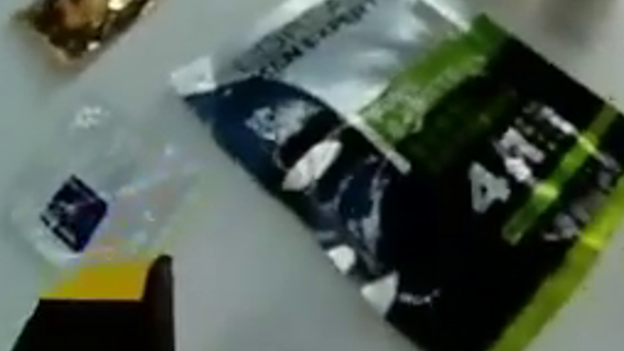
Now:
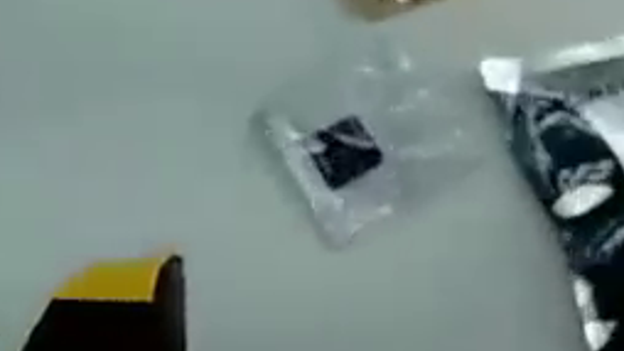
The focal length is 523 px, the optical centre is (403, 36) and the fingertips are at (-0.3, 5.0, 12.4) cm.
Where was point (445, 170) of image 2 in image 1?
[168, 192]
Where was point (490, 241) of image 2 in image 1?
[233, 243]
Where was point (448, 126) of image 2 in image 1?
[159, 148]
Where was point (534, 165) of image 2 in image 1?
[250, 152]
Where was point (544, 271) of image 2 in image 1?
[296, 251]
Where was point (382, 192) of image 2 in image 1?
[118, 237]
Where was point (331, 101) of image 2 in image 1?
[53, 170]
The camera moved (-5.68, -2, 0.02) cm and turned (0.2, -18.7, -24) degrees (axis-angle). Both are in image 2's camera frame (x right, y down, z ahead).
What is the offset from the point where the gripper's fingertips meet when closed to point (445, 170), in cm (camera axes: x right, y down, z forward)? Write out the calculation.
Match in image 1: (168, 192)
Lens distortion: too large to triangulate
Depth by eye ≈ 18.3 cm
Right of the camera = (x − centre x) × depth / focal length = (445 − 403) × 18.3 / 523 = 1.5 cm
Down from the camera = (y − centre y) × depth / focal length = (170 − 36) × 18.3 / 523 = 4.7 cm
Offset = (right, down, depth) − fingertips = (1.5, 4.7, 18.3) − (-0.3, 5.0, 12.4) = (1.8, -0.3, 5.9) cm
Would closing now pinch that exact spot? no
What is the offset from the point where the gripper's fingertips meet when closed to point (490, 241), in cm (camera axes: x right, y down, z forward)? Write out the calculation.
Match in image 1: (233, 243)
Lens distortion: too large to triangulate
Depth by eye ≈ 16.7 cm
Right of the camera ≈ 2.9 cm
Down from the camera ≈ 7.0 cm
Offset = (right, down, depth) − fingertips = (2.9, 7.0, 16.7) − (-0.3, 5.0, 12.4) = (3.2, 2.0, 4.3) cm
Would closing now pinch that exact spot? no
